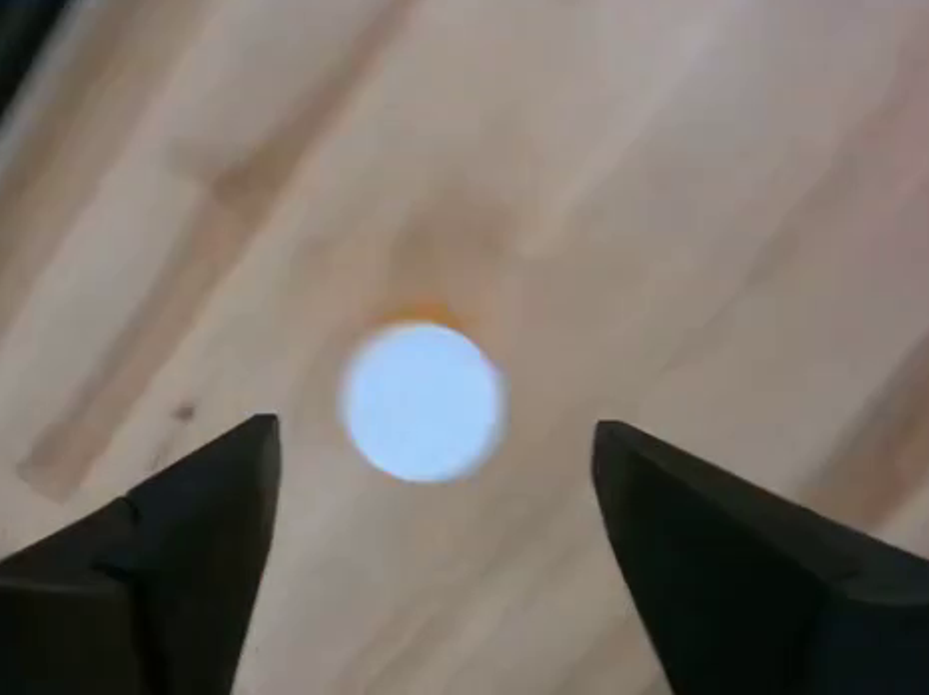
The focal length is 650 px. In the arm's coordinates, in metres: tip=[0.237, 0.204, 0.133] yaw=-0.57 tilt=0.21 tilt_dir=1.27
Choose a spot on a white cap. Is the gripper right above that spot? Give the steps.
White cap: pixel (420, 392)
Going straight down, the gripper lands at: (439, 373)
Offset right in the picture ≈ -0.006 m
Offset up in the picture ≈ -0.006 m
Picture right, in the arm's axes = (cos(yaw), sin(yaw)) = (cos(-0.57), sin(-0.57)) = (0.842, -0.540)
Picture up, in the arm's axes = (-sin(yaw), cos(yaw)) = (0.540, 0.842)
Move = offset right × picture right + offset up × picture up = -0.006 × (0.842, -0.540) + (-0.006) × (0.540, 0.842) = (-0.008, -0.002) m
New position = tip + move = (0.237, 0.204) + (-0.008, -0.002) = (0.229, 0.202) m
Length of the move = √((-0.008)² + (-0.002)²) = 0.008 m
Lined up (within 0.02 m)? 0.008 < 0.02, so yes
